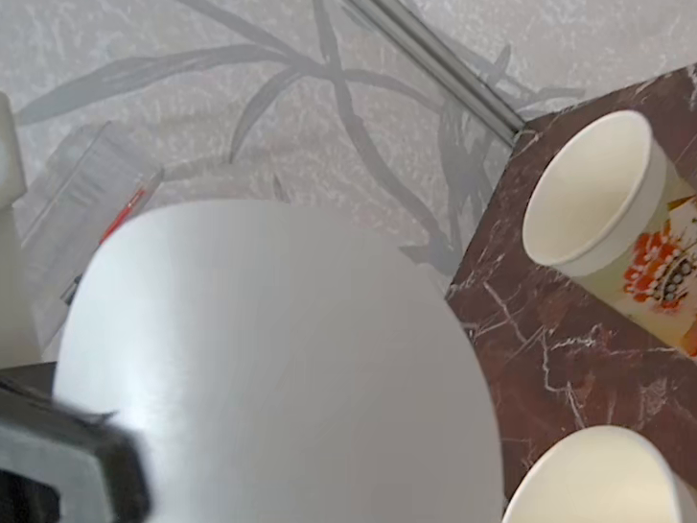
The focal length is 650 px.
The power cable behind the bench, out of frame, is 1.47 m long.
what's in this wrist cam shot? A large smooth white rounded object fills the foreground, with pale cups on a dark red marbled surface at right and a grey leaf-patterned background behind.
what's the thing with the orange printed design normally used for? It's a cup, normally used for holding drinks.
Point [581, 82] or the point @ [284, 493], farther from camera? point [581, 82]
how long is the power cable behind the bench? 1.47 m
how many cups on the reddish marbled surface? There are two cups on it.
